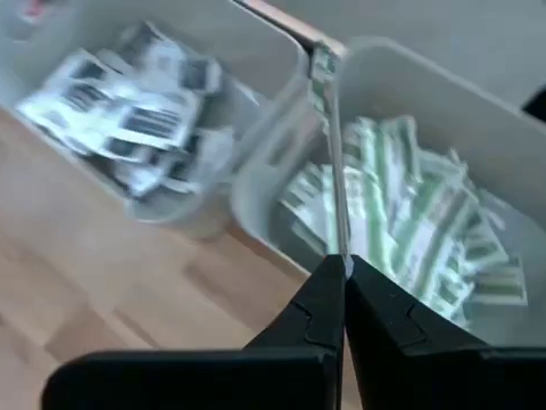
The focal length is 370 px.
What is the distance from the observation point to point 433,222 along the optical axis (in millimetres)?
215

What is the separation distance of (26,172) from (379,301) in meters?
0.32

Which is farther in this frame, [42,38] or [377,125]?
[42,38]

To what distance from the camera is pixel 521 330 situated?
216 millimetres

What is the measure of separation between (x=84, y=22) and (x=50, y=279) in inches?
7.66

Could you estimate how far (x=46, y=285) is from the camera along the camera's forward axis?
0.28 meters

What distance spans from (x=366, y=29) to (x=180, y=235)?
52.03 inches

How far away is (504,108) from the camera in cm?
19.1

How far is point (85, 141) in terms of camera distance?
0.884 feet

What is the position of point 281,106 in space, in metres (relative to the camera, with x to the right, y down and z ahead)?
(0.005, -0.055, 0.206)

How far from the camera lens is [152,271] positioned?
0.27m

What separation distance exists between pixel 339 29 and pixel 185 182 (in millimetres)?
1280

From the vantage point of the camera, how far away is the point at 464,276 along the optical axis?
0.21 m

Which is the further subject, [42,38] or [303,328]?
[42,38]

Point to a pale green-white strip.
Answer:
(331, 171)

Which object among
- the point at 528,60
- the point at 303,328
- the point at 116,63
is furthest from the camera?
the point at 528,60

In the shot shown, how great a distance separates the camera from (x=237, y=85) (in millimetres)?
303

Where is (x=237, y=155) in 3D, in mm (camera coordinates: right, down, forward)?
(-18, -26, 200)
